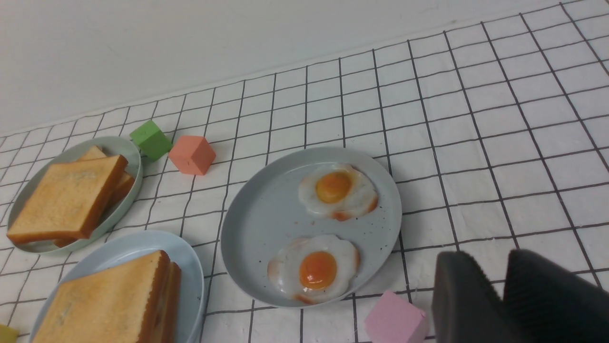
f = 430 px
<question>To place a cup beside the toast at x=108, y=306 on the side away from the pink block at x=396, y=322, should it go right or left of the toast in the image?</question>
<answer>left</answer>
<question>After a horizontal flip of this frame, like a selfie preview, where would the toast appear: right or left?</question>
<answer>right</answer>
